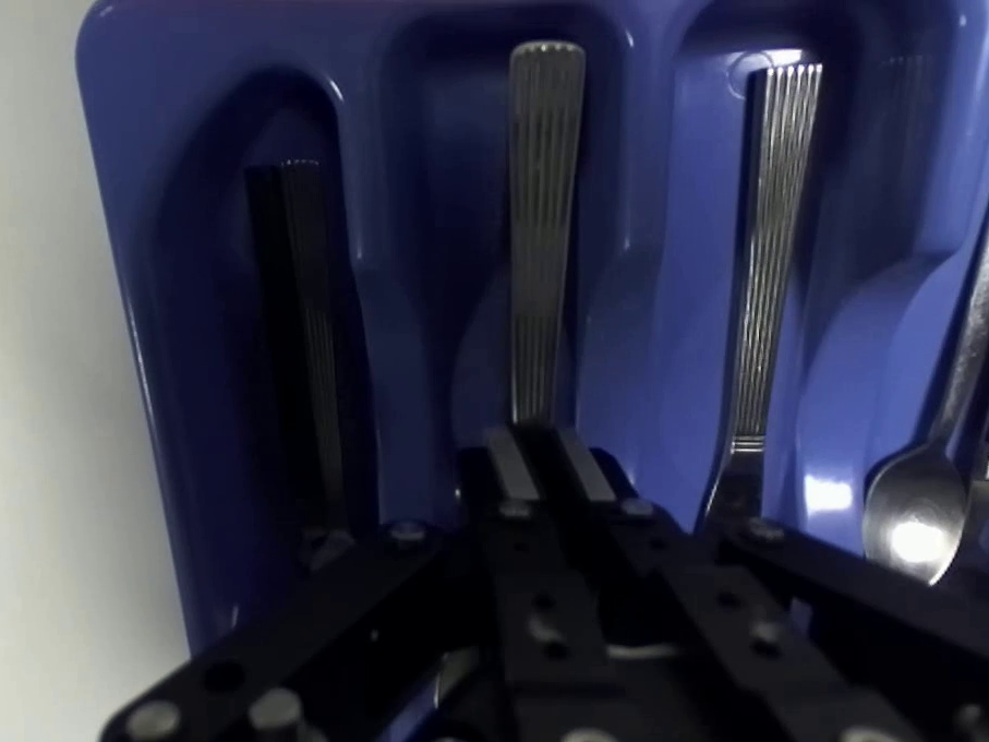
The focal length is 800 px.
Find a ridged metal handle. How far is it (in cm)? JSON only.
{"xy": [785, 85], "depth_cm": 20.7}
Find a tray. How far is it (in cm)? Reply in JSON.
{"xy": [228, 83], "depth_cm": 19.9}
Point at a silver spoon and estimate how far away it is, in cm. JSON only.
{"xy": [916, 498], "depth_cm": 24.0}
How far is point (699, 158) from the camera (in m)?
0.220
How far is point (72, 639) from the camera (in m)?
0.338
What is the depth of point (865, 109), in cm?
19.7
